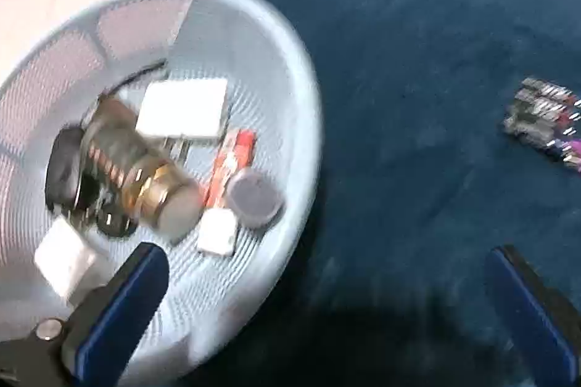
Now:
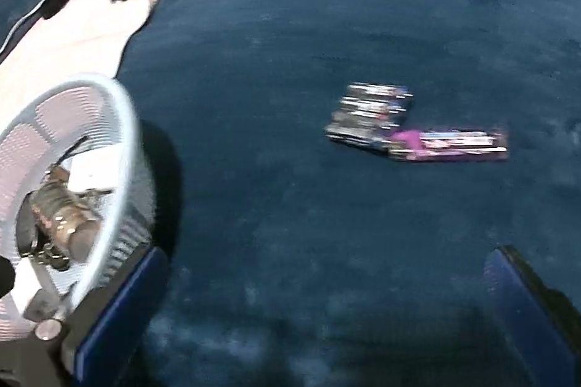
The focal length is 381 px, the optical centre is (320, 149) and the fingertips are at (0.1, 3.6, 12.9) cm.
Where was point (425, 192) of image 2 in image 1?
out of view
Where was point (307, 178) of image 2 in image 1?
[480, 170]
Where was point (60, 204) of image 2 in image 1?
[136, 153]
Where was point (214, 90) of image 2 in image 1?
[352, 41]
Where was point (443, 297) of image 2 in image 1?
out of view
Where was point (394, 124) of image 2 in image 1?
[571, 131]
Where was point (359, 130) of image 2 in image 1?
[539, 130]
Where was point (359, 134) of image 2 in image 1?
[540, 134]
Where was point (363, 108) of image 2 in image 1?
[539, 107]
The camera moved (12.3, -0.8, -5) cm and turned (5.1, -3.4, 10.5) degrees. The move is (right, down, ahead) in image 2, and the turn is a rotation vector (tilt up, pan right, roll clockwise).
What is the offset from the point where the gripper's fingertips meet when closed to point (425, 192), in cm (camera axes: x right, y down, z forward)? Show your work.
Same point in image 1: out of view, so can't triangulate
Estimated depth ~ 23.1 cm
Right of the camera ~ 6.6 cm
Down from the camera ~ 2.7 cm
From the fingertips = (right, down, depth) - fingertips = (6.6, 2.7, 23.1) - (0.1, 3.6, 12.9) = (6.5, -0.9, 10.2) cm
Between the fingers? no
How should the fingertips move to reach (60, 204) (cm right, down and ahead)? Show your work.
Same point in image 1: (136, 153)
Lens distortion: too large to triangulate
Estimated depth ~ 25.6 cm
Right of the camera ~ -21.2 cm
Down from the camera ~ 4.6 cm
From the fingertips = (right, down, depth) - fingertips = (-21.2, 4.6, 25.6) - (0.1, 3.6, 12.9) = (-21.3, 1.0, 12.7) cm
Between the fingers? no
